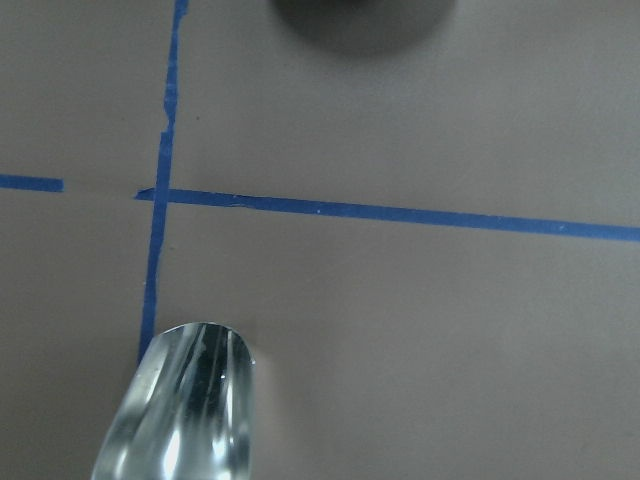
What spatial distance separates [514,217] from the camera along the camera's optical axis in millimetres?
326

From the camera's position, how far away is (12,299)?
0.335 metres

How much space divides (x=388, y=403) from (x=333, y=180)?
162 millimetres

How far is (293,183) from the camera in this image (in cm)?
33.1

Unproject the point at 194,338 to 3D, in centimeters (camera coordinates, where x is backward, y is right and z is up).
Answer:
(-31.9, -8.7, -6.9)

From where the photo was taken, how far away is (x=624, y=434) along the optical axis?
0.320 metres

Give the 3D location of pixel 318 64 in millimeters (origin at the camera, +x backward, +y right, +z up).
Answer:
(-333, -2, 125)

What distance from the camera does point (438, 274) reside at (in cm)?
32.6

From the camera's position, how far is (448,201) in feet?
1.074

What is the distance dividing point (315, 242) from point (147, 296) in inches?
4.98

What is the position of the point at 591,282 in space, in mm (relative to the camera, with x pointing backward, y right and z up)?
(-323, 189, -31)

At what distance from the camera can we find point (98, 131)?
336 mm

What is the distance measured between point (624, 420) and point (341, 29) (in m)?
0.340

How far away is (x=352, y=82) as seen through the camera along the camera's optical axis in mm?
332

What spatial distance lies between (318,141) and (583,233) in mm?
198

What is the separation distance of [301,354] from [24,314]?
20.3 cm

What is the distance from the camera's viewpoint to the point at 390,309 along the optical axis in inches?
12.85

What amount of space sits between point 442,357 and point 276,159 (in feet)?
0.600
